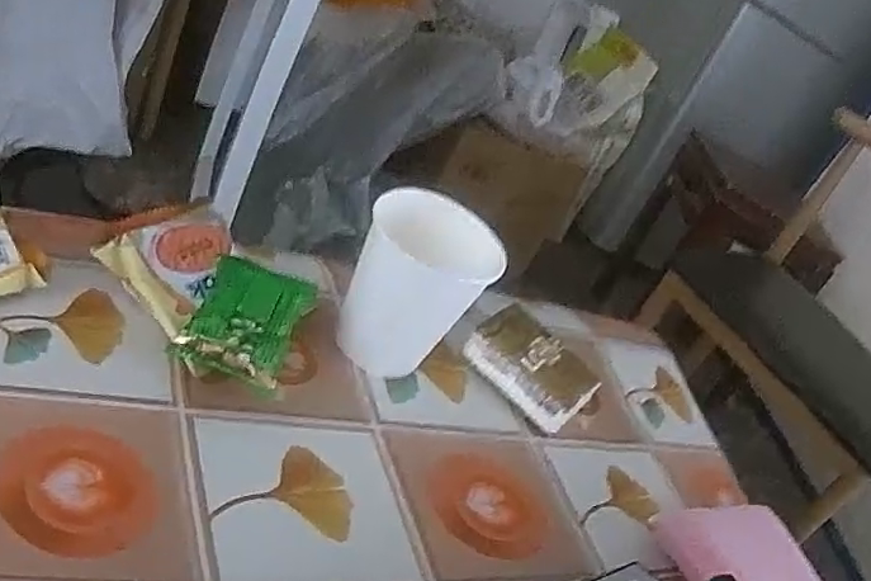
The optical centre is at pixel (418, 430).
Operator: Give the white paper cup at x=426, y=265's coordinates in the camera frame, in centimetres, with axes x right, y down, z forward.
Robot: -0.1, -5.9, 37.1
